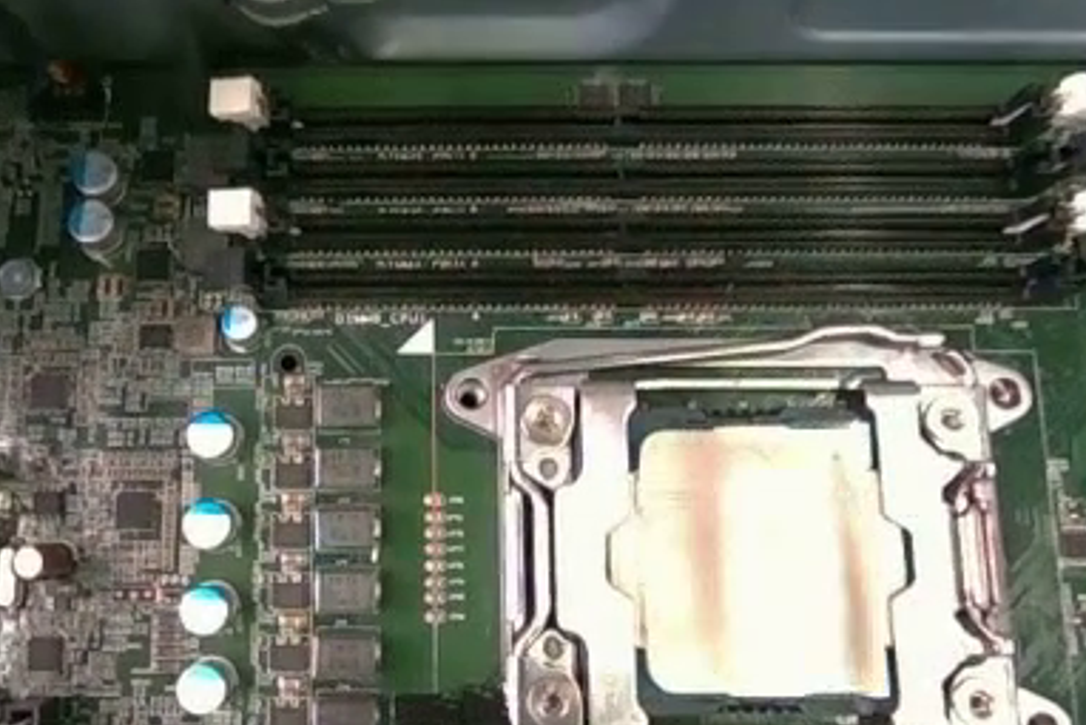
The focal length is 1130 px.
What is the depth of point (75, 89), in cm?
19.8
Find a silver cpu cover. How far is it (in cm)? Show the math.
Position in the image: (757, 598)
Edges: (503, 575), (1000, 554)
Size in the image = √((1000 - 503)² + (575 - 554)²) = 497 px
True size ≈ 8.3 cm
Distance = focal length · true size / size in the image = 1130 · 8.3 / 497 = 18.9 cm
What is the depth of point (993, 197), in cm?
20.3
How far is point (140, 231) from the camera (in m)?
0.206
